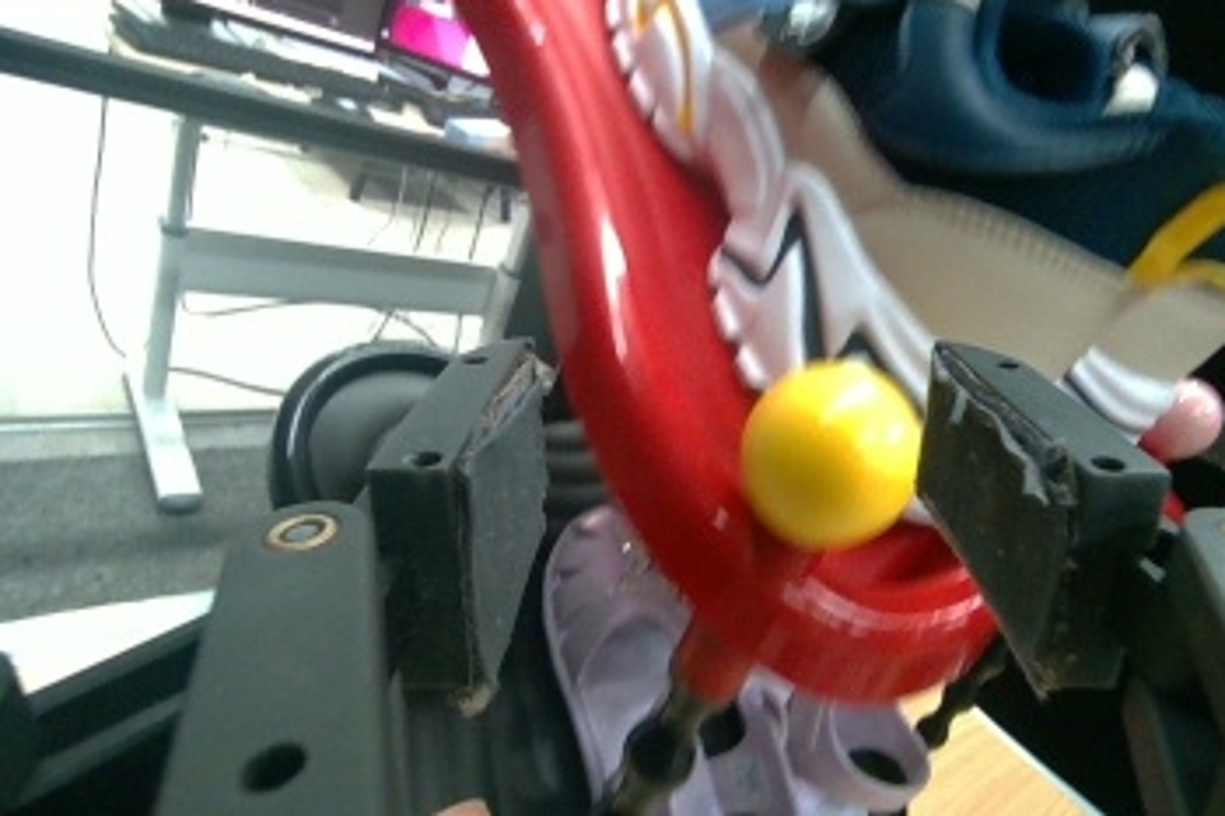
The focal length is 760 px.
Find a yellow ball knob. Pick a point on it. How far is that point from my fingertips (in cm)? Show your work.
Where the fingertips would meet: at (719, 376), depth ≈ 10.8 cm
Yellow ball knob: at (831, 453), depth ≈ 12.5 cm
Ahead = object depth − fingertip depth = 12.5 − 10.8 = 1.7 cm
Right of the fingertips ≈ 1.9 cm
Down from the fingertips ≈ 1.2 cm
Straight-line distance = √(ahead² + right² + down²) = √(1.7² + 1.9² + 1.2²) = 2.8 cm
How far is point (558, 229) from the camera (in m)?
0.170
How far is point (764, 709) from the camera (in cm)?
29.4
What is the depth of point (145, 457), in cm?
145.1
